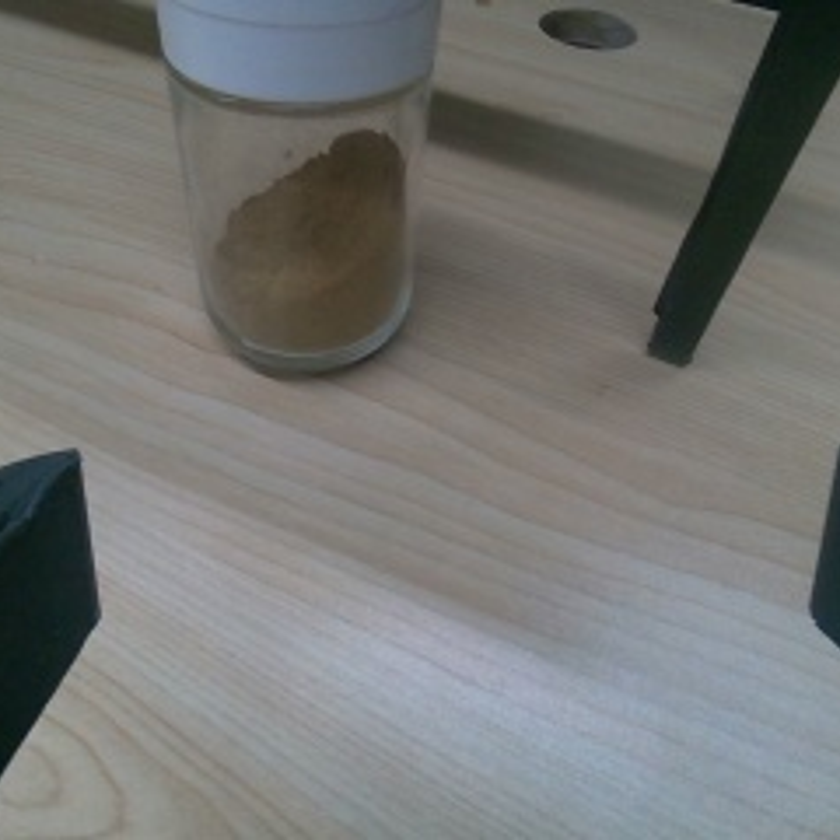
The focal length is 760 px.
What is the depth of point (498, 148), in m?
0.305
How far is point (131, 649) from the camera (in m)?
0.158
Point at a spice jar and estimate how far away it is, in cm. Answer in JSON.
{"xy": [302, 75], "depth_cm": 14.7}
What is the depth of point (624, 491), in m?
0.195
